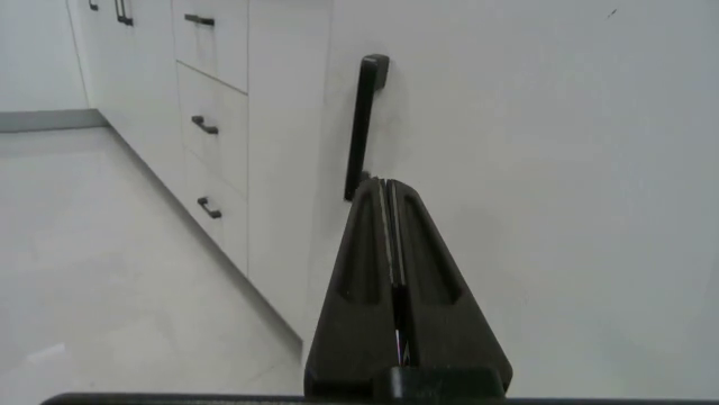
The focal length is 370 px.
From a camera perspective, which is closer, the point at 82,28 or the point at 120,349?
the point at 120,349

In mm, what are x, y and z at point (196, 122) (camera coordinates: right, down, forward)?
(-377, -191, 865)

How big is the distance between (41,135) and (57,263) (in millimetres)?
1154

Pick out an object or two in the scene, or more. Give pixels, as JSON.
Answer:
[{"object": "handle", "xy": [365, 124]}]

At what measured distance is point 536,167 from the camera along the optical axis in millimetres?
327

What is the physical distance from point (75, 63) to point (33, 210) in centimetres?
81.1

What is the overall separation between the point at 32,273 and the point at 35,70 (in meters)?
1.14

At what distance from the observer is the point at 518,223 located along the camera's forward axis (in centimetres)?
32.4

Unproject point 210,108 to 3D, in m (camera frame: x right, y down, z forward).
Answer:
(-0.328, -0.212, 0.826)

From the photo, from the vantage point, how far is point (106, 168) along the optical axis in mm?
1671

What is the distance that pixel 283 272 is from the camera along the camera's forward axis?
2.363 ft

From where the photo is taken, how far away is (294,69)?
1.845 ft

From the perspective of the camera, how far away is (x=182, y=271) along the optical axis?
1.10 metres

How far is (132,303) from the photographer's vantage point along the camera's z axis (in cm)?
96.2

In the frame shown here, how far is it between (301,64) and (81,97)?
1849 millimetres

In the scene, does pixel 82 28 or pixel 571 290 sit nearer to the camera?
pixel 571 290

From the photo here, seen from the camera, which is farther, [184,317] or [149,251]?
[149,251]

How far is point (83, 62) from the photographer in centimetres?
173.7
